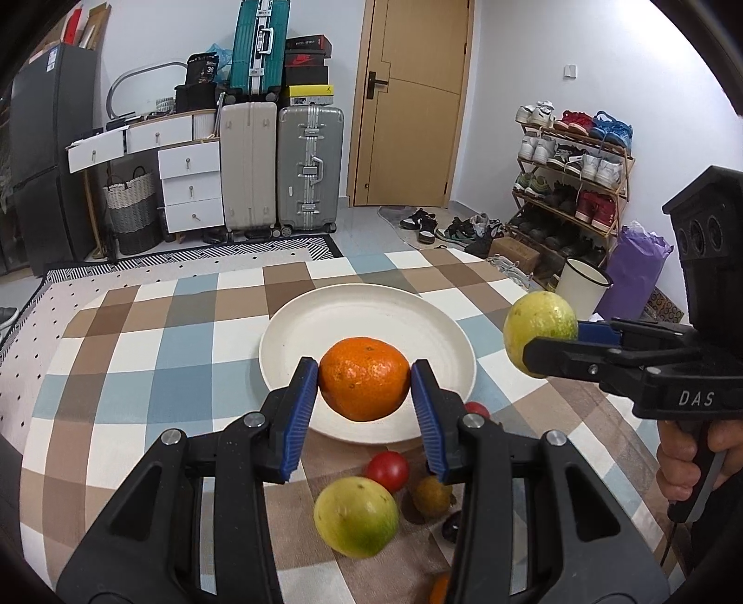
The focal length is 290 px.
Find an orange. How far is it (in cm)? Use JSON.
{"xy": [365, 378], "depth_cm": 10.8}
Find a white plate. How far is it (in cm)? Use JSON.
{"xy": [325, 316], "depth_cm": 37.9}
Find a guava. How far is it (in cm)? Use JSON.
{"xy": [539, 327], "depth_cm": 14.4}
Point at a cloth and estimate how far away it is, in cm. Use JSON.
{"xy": [140, 371], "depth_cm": 26.1}
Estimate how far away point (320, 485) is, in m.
0.202
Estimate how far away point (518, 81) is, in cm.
164.9
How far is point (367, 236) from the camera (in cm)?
199.5
